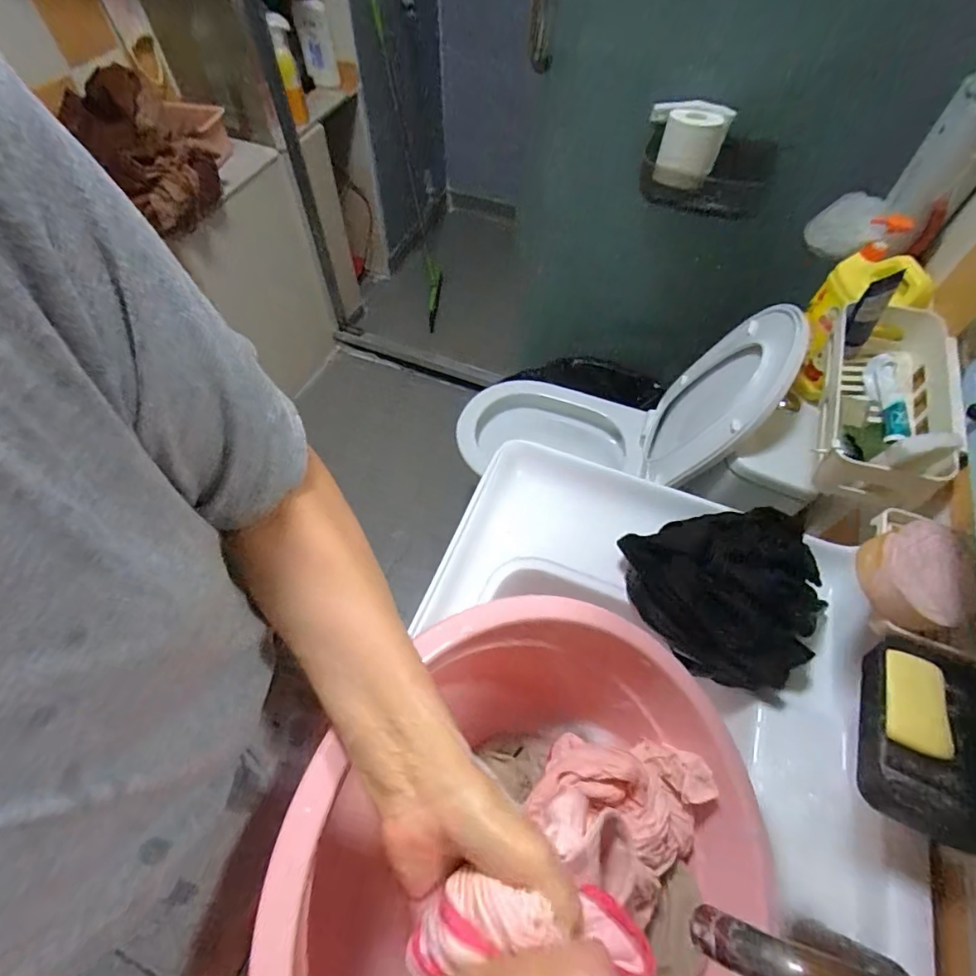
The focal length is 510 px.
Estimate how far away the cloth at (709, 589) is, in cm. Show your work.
Edges: (628, 600), (825, 601)
Actual size: about 21.6 cm
Apparent size = sqrt((825 - 628)^2 + (601 - 600)^2) = 197 px
Distance from the camera = focal length * actual size / apparent size = 510 * 21.6 / 197 = 55.9 cm
